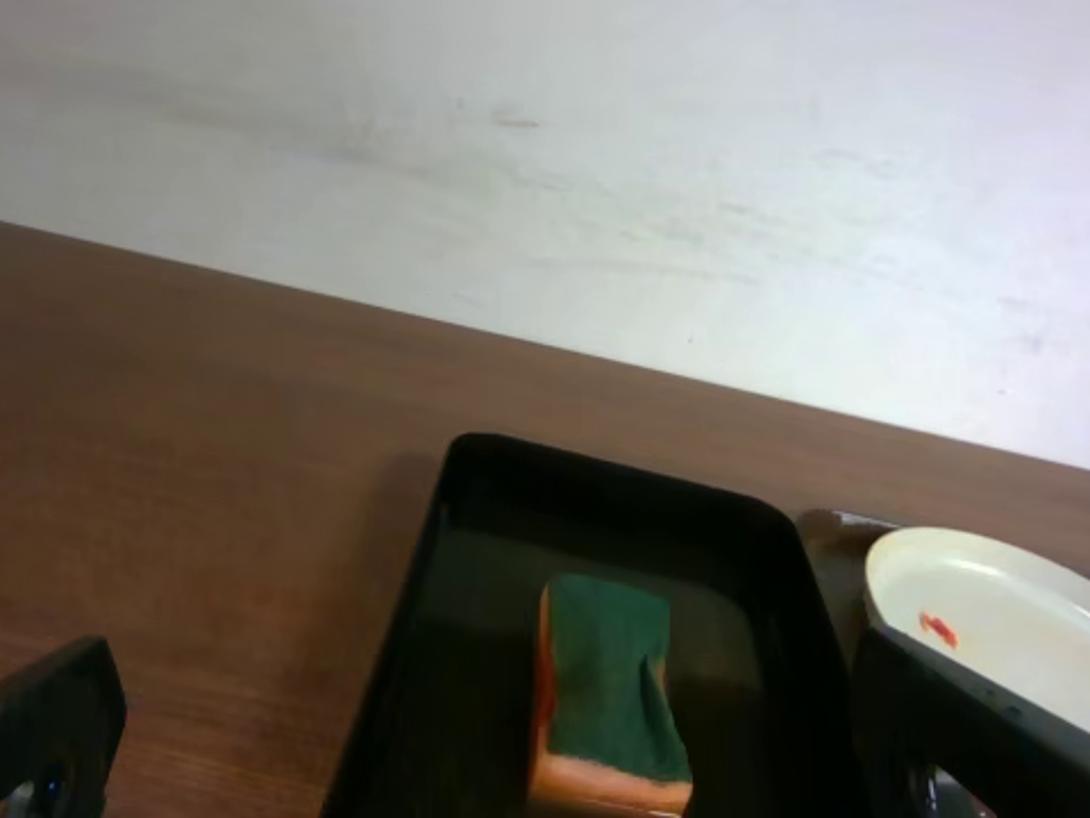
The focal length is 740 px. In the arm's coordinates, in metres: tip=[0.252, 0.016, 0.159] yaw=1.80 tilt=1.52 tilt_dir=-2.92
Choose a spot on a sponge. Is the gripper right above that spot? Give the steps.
Sponge: at (611, 696)
Spot straight below the gripper: below the picture
Gap right in the picture ~ 0.076 m
Gap up in the picture ~ 0.124 m
Picture right, in the arm's axes = (cos(yaw), sin(yaw)) = (cos(1.80), sin(1.80)) = (-0.227, 0.974)
Picture up, in the arm's axes = (-sin(yaw), cos(yaw)) = (-0.974, -0.227)
Move = gap right * picture right + gap up * picture up = 0.076 * (-0.227, 0.974) + 0.124 * (-0.974, -0.227) = (-0.138, 0.046) m
Goal = tip + move = (0.252, 0.016) + (-0.138, 0.046) = (0.114, 0.062) m
Length of the move = sqrt((-0.138)**2 + 0.046**2) = 0.145 m
Lined up (within 0.02 m)? 0.145 >= 0.02, so no
